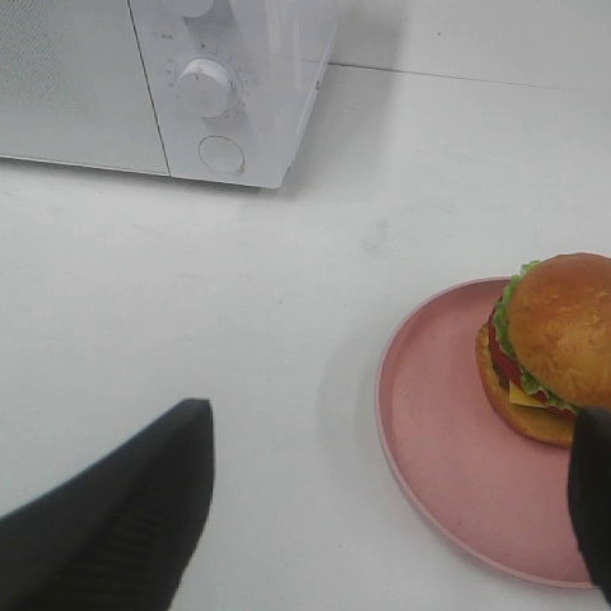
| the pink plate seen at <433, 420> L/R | right |
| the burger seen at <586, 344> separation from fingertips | 0.236 metres |
